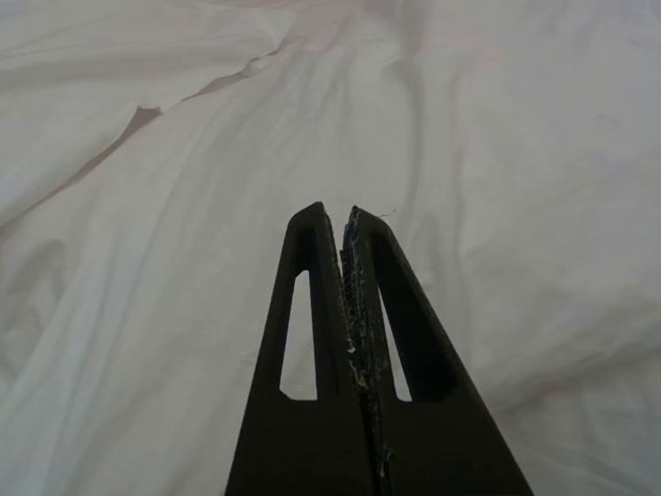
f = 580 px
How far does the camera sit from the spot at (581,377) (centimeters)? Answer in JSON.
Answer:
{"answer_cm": 35.3}
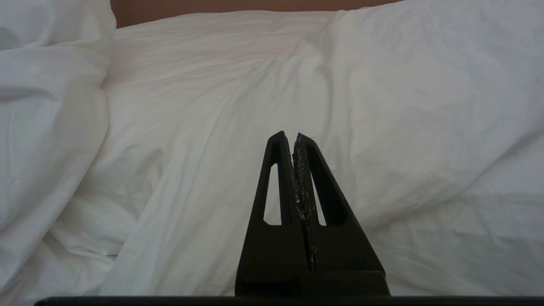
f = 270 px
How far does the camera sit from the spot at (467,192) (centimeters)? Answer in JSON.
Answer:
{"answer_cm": 34.2}
